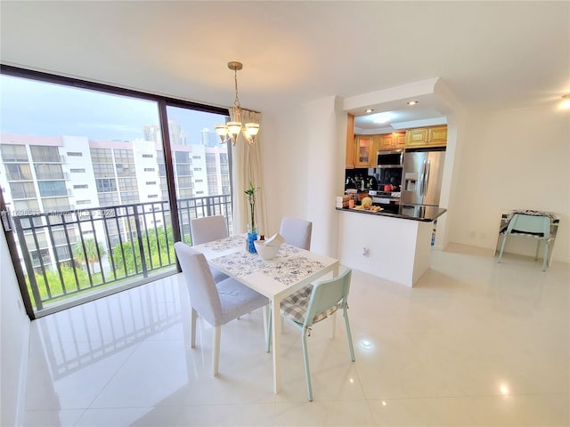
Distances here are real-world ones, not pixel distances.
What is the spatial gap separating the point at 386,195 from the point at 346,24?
392 cm

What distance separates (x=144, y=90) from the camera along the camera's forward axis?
2553 mm

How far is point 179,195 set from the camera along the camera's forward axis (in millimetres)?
3137

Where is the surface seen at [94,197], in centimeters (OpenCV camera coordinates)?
(-219, -19, 259)

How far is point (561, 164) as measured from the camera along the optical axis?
3.23m

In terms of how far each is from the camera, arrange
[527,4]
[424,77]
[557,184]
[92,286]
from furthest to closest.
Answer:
1. [557,184]
2. [92,286]
3. [424,77]
4. [527,4]

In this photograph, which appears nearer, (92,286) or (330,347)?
(330,347)

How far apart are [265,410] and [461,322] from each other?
76.3 inches

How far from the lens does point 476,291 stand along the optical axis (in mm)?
2623

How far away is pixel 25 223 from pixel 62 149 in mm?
835

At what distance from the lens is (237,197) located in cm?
345

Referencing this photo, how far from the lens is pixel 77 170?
2389 millimetres

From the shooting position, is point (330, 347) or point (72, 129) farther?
point (72, 129)

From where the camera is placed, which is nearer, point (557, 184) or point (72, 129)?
point (72, 129)

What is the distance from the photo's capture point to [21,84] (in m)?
2.03

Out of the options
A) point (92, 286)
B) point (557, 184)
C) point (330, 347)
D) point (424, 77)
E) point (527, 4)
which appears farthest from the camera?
point (557, 184)

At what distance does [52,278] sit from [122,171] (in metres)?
1.39

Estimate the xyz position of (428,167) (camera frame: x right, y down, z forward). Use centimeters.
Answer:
(257, -82, 402)

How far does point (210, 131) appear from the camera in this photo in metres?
3.29

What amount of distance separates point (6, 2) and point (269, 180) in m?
3.05

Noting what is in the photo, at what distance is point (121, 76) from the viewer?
7.14 ft

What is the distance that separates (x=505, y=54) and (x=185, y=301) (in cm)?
370

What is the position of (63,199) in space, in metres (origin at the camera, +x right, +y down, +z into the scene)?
(-2.35, -0.15, 2.39)
